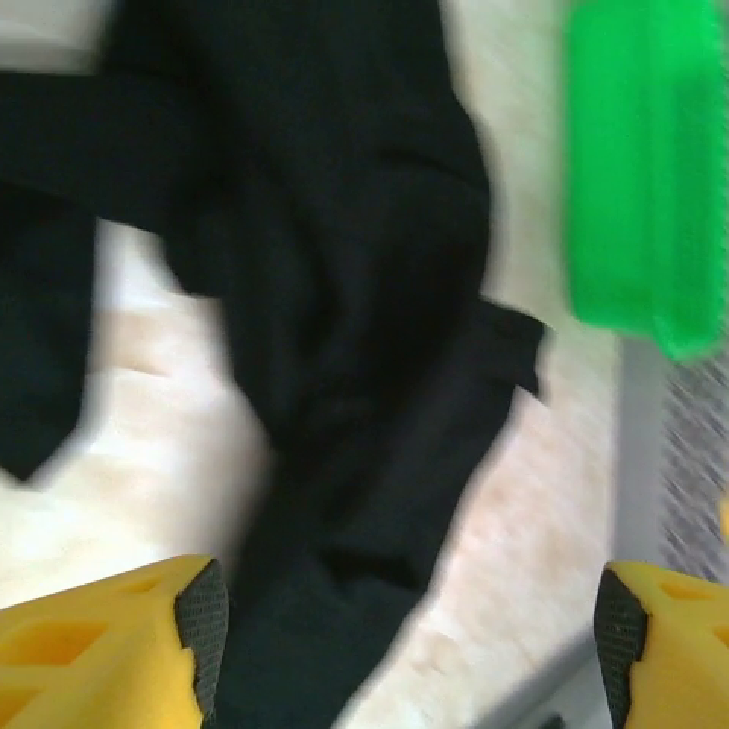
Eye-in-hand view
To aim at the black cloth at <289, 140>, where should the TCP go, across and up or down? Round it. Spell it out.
Left by five centimetres and up by five centimetres.
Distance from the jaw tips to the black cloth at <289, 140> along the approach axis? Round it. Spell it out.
Twenty-one centimetres.
